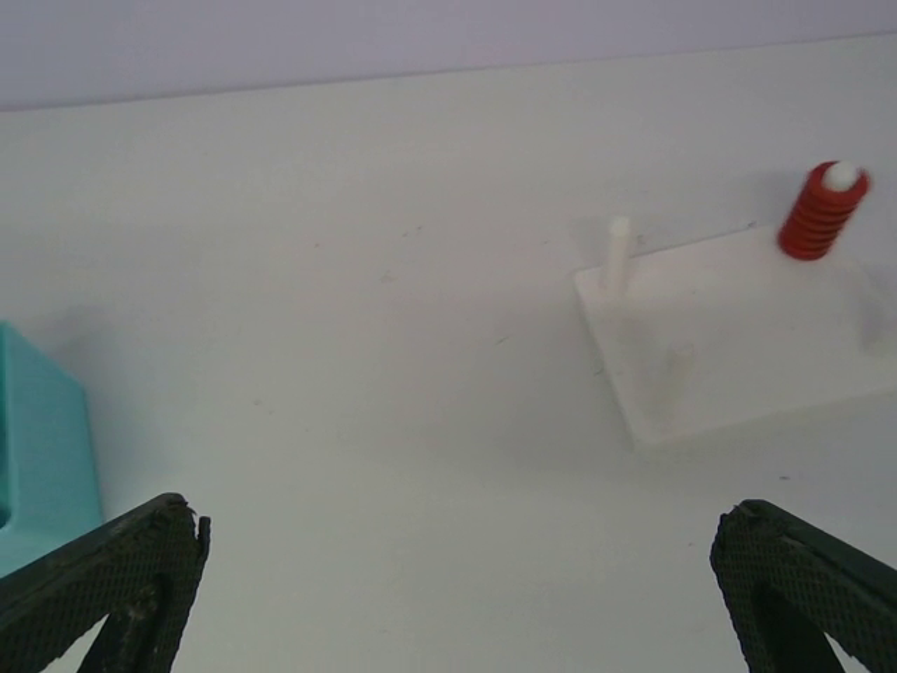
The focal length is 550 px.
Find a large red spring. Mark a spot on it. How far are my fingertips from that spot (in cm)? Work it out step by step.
Where the fingertips would meet: pixel (453, 527), depth ≈ 9.6 cm
Large red spring: pixel (836, 185), depth ≈ 28.9 cm
Forward = object depth - fingertip depth = 28.9 - 9.6 = 19.3 cm
Right of the fingertips ≈ 20.5 cm
Down from the fingertips ≈ -11.4 cm
Straight-line distance = √(forward² + right² + down²) = √(19.3² + 20.5² + (-11.4)²) = 30.4 cm
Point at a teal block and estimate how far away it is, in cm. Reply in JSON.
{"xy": [48, 473], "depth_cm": 30.6}
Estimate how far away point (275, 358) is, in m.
0.38
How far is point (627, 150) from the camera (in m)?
0.43
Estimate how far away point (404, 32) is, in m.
0.46
